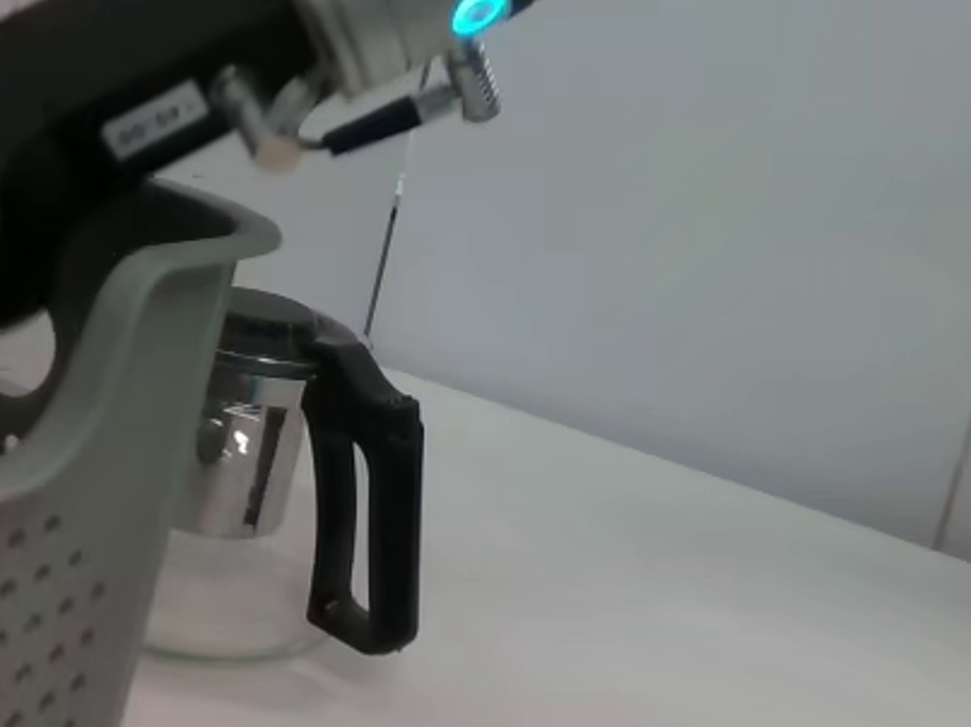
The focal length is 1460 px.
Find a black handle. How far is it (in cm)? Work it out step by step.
Pixel: (352, 403)
Endpoints: (363, 345), (363, 653)
Span in the image = 653 − 345 = 308 px
True span ≈ 10.8 cm
Depth = focal length × true span ÷ span in the image = 1460 × 10.8 ÷ 308 = 51.2 cm
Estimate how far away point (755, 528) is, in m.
0.812
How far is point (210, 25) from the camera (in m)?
0.318
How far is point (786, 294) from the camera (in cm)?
89.9
